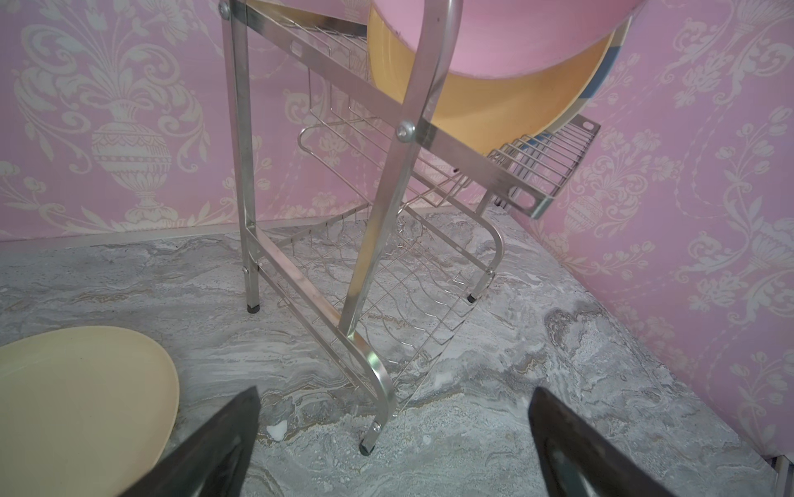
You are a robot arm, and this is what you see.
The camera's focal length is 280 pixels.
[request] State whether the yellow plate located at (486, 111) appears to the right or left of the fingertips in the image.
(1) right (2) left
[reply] (1)
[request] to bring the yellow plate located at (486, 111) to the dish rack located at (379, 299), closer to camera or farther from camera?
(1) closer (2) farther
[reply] (2)
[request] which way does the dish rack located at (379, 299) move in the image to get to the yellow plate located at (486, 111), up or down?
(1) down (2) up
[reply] (2)
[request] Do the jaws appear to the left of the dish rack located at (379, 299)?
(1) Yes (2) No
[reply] (2)
